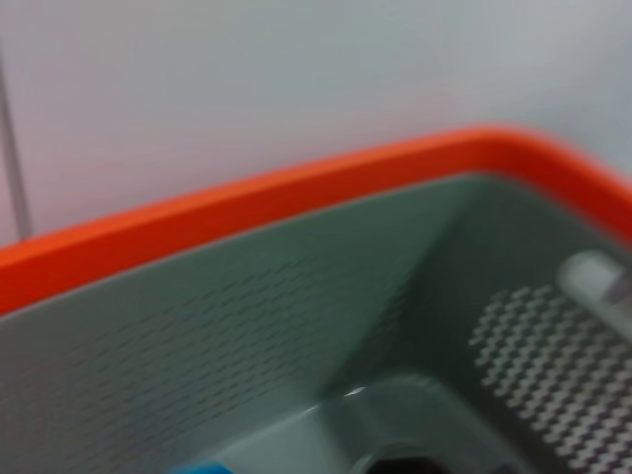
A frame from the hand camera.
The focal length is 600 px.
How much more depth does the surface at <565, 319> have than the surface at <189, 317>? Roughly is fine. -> around 2 inches
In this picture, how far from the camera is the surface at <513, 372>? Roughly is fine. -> around 15 inches
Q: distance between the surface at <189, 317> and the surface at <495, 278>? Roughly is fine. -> around 7 inches
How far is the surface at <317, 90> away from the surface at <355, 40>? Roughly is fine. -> around 1 inch
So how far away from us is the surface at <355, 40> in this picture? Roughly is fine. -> around 11 inches
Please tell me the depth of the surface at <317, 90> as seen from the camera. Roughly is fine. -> around 11 inches
